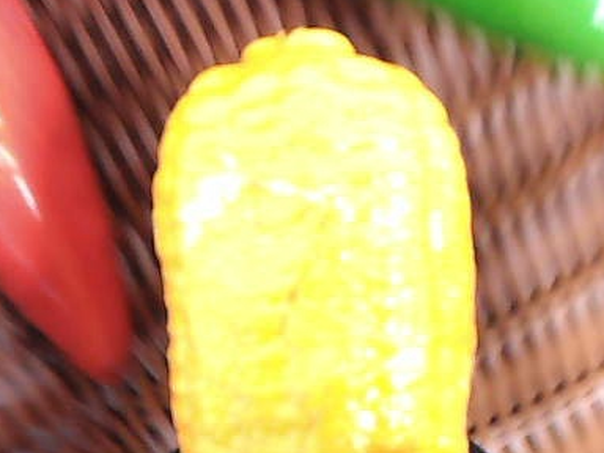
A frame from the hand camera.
The camera depth at the corn at (313, 364) is 9 cm.
The camera's distance to the spot at (342, 298) comes out to 9 cm.
The depth of the spot at (10, 243) is 13 cm.
Along the camera's viewing axis, the spot at (511, 364) is 16 cm out.
